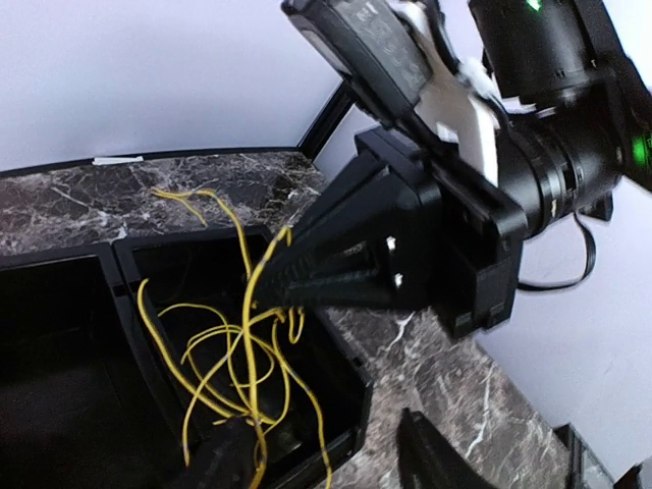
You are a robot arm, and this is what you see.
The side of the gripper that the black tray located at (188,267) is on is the left.
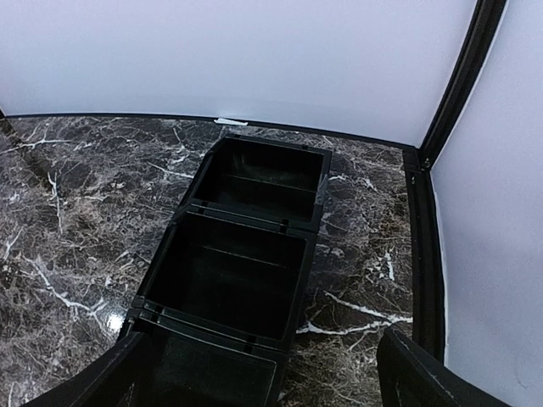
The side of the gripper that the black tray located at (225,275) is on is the left.
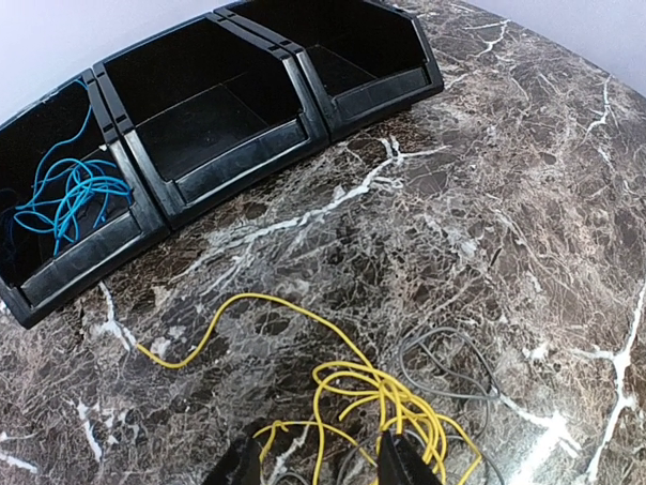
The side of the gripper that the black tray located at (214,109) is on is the left.
